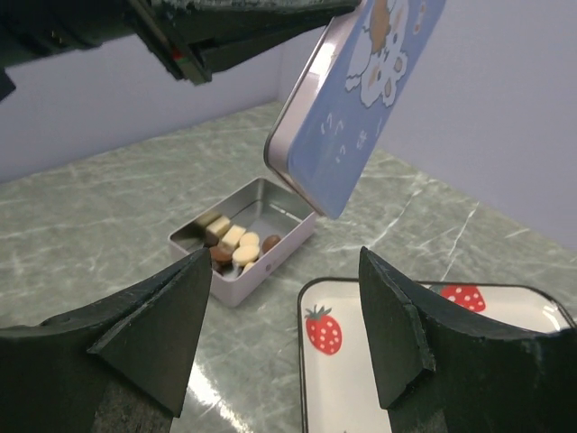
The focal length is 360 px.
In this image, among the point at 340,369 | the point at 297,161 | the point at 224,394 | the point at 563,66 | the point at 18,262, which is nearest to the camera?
the point at 297,161

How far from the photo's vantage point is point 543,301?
18.52 inches

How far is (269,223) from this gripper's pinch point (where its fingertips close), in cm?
40.5

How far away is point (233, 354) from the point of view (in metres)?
0.388

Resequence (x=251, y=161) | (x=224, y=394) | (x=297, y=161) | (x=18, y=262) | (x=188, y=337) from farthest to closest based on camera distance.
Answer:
(x=251, y=161)
(x=18, y=262)
(x=224, y=394)
(x=297, y=161)
(x=188, y=337)

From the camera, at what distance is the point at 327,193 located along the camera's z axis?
0.197m

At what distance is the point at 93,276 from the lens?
1.468 feet

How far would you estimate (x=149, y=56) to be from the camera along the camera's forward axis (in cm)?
64.1

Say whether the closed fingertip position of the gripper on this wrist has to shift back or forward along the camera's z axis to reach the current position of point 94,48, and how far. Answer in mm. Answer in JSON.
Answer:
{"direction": "forward", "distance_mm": 30}

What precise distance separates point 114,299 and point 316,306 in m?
0.370

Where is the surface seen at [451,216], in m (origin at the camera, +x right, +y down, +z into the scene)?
(0.271, 0.004, 0.613)

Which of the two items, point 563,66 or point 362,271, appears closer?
point 362,271

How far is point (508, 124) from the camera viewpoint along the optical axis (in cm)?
57.2

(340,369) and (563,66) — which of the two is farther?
(563,66)

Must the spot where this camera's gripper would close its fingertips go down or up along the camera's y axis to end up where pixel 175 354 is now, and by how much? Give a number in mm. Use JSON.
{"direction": "down", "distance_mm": 25}

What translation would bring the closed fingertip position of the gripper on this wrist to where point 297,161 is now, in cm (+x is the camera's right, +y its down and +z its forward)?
(0.7, -4.3, 1.2)

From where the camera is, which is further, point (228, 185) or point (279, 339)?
point (228, 185)

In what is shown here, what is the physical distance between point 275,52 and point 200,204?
48.1 cm

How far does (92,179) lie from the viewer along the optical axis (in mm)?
596

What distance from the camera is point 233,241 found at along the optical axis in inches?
19.35

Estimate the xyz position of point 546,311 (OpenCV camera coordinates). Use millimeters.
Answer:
(332, 128, 463)

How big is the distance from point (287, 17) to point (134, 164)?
56.2 cm

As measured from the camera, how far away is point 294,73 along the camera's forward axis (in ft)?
2.840

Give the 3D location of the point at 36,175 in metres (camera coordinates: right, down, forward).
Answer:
(-0.434, -0.065, 0.588)

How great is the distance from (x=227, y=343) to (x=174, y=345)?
0.311 m

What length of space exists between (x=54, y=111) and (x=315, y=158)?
0.591 metres

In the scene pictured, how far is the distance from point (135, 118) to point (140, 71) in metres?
0.088
